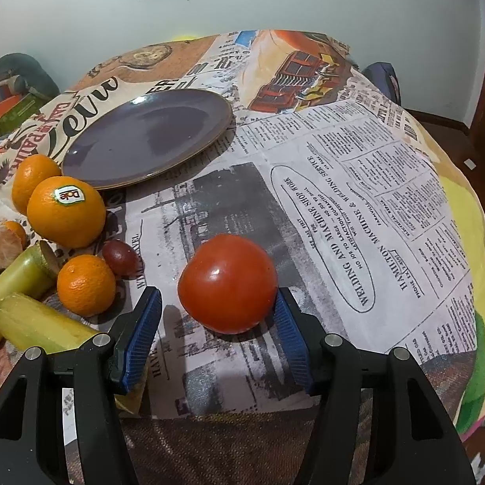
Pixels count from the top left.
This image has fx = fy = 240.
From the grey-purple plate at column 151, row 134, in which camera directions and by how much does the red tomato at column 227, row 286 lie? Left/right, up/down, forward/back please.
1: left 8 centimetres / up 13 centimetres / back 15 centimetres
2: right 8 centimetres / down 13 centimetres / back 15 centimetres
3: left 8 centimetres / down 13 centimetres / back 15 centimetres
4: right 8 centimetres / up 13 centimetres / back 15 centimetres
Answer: 2: right 8 centimetres / down 13 centimetres / back 15 centimetres
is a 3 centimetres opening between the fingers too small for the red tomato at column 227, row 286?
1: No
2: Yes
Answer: 2: Yes
